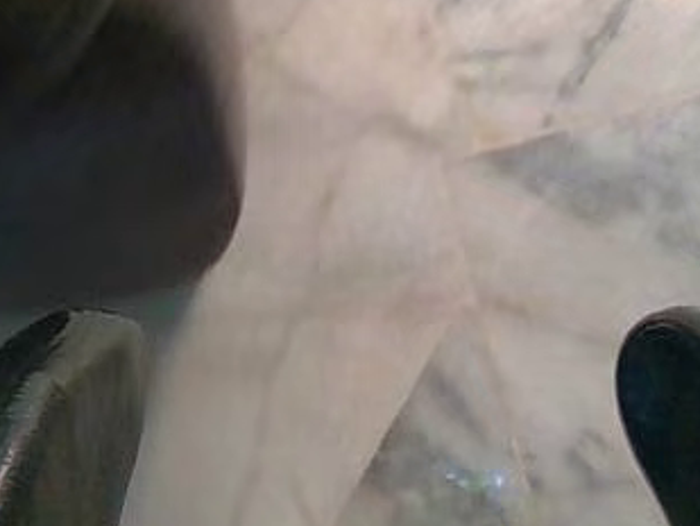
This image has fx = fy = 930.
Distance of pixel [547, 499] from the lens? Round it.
Approximately 64 cm
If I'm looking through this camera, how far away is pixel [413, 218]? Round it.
Approximately 68 cm
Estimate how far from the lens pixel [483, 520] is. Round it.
Approximately 64 cm
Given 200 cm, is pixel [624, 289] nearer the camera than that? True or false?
True
